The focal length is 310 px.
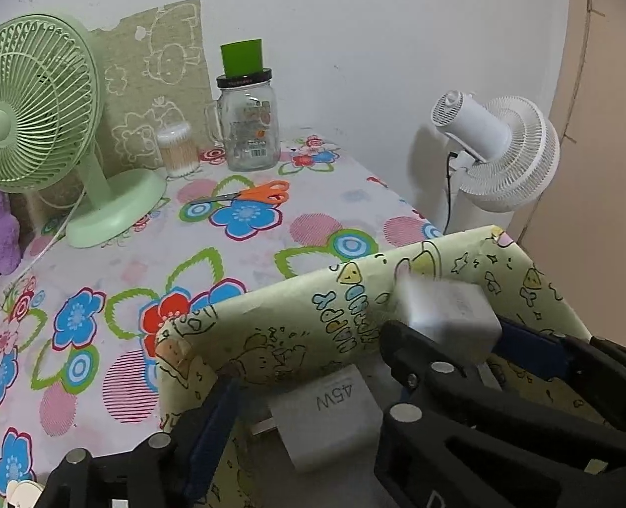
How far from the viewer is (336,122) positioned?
57.8cm

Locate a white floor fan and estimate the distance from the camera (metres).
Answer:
(498, 154), 0.524 metres

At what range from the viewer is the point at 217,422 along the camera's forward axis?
8.0 cm

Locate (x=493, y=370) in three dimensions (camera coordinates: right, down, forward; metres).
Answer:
(0.124, 0.075, 0.170)

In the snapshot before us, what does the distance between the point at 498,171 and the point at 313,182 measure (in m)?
0.405

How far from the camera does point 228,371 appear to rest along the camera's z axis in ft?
0.475

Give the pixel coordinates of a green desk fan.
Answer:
(27, 105)

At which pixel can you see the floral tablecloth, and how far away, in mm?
[116,273], 284 mm

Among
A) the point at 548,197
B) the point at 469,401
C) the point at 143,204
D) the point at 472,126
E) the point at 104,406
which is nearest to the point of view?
the point at 469,401

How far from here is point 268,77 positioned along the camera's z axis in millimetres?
344

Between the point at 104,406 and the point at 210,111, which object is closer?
the point at 104,406

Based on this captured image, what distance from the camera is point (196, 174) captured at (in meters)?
0.428

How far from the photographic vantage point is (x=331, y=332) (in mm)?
153

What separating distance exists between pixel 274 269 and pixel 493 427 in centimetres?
23.6

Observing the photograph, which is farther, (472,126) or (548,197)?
(548,197)

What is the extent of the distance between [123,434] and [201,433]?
0.528 ft

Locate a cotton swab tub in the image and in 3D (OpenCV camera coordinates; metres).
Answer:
(175, 149), at (-0.200, -0.161, 0.403)

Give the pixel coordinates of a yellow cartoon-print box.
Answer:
(294,313)

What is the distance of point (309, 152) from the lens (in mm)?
458

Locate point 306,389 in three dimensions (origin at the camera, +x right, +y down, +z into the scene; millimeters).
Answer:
(-4, 74, 155)

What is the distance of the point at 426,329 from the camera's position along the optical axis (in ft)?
0.369

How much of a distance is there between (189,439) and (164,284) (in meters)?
0.228
